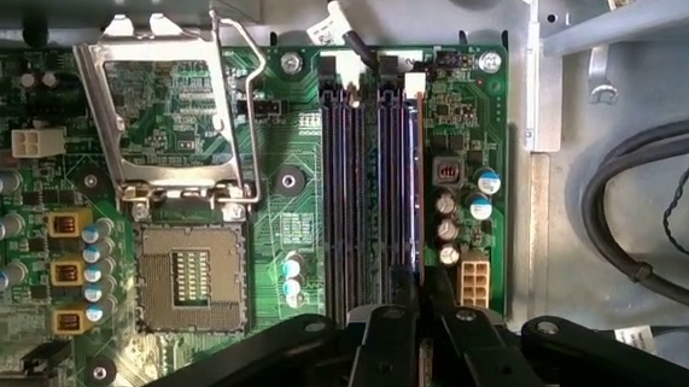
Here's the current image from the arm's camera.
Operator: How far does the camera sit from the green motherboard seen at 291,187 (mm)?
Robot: Its depth is about 177 millimeters.
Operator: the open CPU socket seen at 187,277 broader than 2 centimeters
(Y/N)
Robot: Y
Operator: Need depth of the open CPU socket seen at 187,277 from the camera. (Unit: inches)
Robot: The depth is 7.1 inches.
